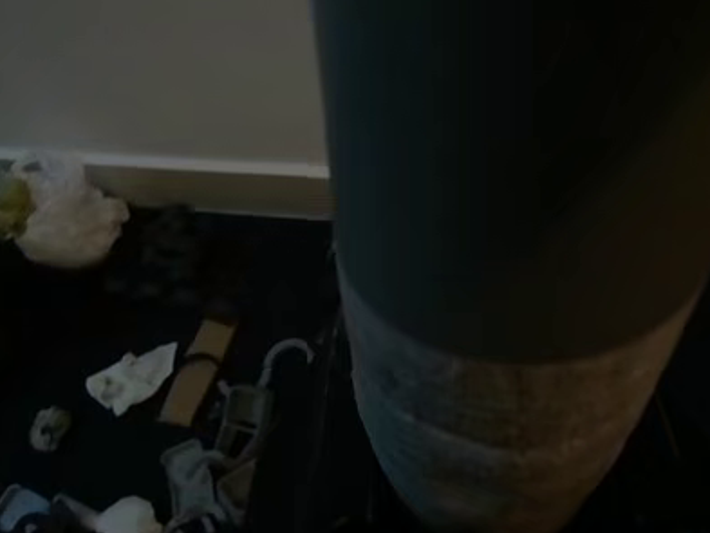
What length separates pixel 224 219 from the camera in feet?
3.025

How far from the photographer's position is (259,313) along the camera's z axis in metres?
0.841

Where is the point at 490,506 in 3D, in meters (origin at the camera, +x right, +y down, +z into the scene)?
(0.011, 0.020, 0.061)

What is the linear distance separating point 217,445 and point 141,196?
350mm

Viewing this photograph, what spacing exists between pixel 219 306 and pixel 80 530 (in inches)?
10.20

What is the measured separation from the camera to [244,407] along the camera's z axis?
769mm

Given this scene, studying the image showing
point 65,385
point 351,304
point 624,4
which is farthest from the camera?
point 65,385

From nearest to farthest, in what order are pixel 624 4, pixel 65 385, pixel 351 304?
pixel 624 4 < pixel 351 304 < pixel 65 385

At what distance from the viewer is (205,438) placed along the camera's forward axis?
0.778m

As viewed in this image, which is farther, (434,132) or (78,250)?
(78,250)

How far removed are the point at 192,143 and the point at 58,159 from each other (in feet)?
0.545

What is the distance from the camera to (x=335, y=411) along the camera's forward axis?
0.070 meters

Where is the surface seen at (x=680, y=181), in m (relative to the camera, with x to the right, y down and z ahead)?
(0.021, -0.005, 0.046)

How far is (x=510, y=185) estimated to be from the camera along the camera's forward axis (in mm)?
47

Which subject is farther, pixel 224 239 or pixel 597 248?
pixel 224 239

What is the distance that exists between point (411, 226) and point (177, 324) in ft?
2.737

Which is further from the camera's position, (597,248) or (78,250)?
(78,250)

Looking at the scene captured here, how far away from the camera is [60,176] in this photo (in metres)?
0.870

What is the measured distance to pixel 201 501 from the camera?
0.733 m

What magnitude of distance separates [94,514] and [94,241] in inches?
12.55

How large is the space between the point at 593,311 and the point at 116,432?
0.817m

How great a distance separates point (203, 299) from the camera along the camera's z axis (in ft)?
2.814

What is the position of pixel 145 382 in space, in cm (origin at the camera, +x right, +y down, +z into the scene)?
(-22.5, 12.4, 82.6)
